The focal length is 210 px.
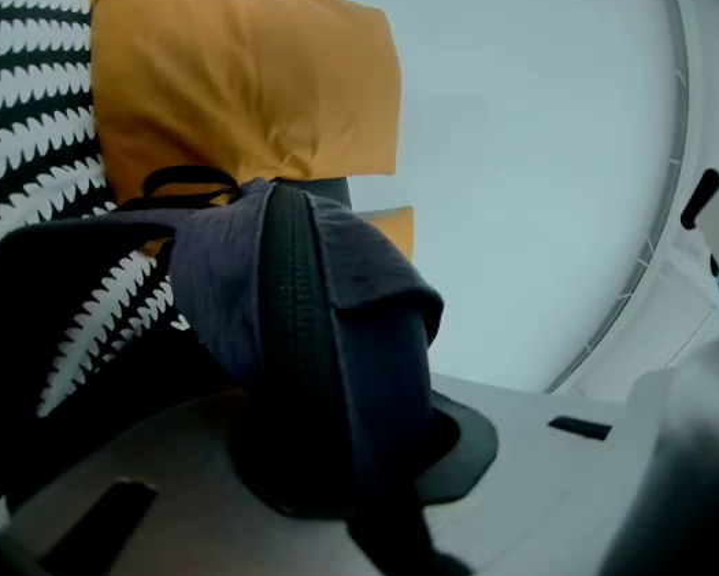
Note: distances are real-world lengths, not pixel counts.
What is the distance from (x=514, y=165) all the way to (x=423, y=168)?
323mm

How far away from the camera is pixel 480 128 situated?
0.437m

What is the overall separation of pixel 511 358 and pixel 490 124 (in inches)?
53.86

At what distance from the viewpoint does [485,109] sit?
399 mm

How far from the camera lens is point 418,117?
41.9cm

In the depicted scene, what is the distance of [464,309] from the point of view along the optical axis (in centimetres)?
85.8

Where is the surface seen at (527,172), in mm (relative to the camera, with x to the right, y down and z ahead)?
(573, -370, 520)

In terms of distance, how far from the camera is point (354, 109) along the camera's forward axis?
25.8cm

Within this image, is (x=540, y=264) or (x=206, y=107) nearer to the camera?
(x=206, y=107)

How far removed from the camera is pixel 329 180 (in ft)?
1.505

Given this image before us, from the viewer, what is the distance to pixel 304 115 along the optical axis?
217mm

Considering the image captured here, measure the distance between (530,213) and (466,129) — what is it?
0.416 meters

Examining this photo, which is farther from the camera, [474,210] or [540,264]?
[540,264]

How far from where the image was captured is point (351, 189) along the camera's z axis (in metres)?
0.535

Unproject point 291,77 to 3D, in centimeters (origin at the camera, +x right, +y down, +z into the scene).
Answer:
(-8.6, -26.6, 17.7)

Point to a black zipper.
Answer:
(291, 327)

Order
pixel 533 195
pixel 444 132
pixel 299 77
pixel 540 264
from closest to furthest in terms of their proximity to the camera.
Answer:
pixel 299 77, pixel 444 132, pixel 533 195, pixel 540 264

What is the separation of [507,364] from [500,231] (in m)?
1.041
